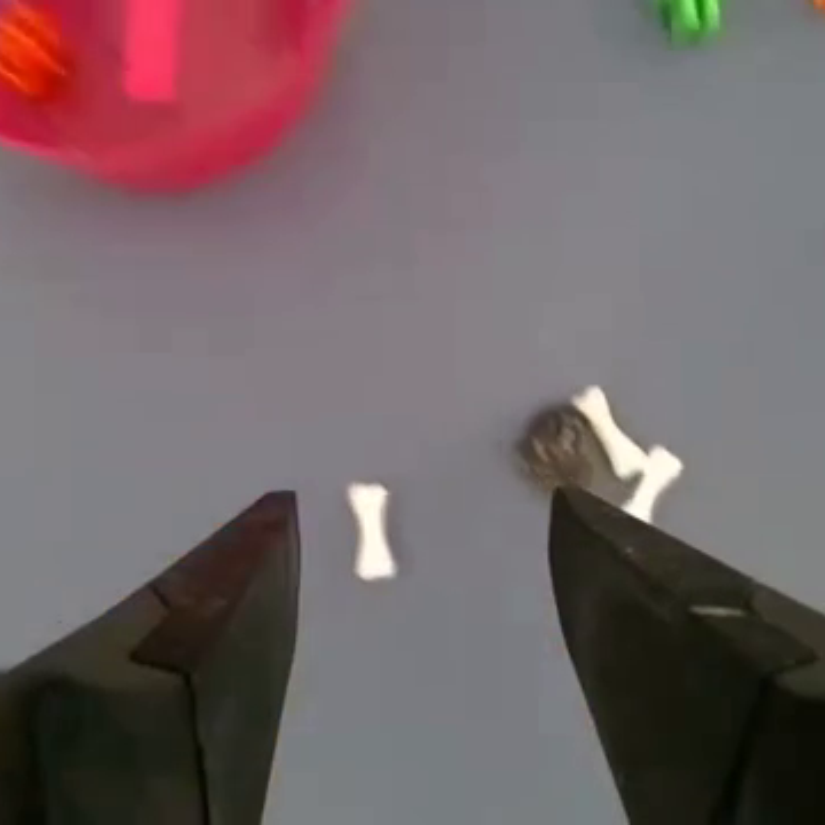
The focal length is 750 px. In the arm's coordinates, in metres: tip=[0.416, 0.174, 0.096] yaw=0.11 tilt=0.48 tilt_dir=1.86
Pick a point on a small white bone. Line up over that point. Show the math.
Small white bone: at (367, 493)
Going straight down, the gripper lands at: (424, 519)
Error right in the image ≈ -0.015 m
Error up in the image ≈ 0.007 m
Image right, in the arm's axes = (cos(yaw), sin(yaw)) = (cos(0.11), sin(0.11)) = (0.994, 0.110)
Image up, in the arm's axes = (-sin(yaw), cos(yaw)) = (-0.110, 0.994)
Move = error right × image right + error up × image up = -0.015 × (0.994, 0.110) + 0.007 × (-0.110, 0.994) = (-0.016, 0.005) m
New position = tip + move = (0.416, 0.174) + (-0.016, 0.005) = (0.400, 0.179) m
Distance to move = √((-0.016)² + 0.005²) = 0.017 m
Lined up before the move (within 0.02 m)? 0.017 < 0.02, so yes
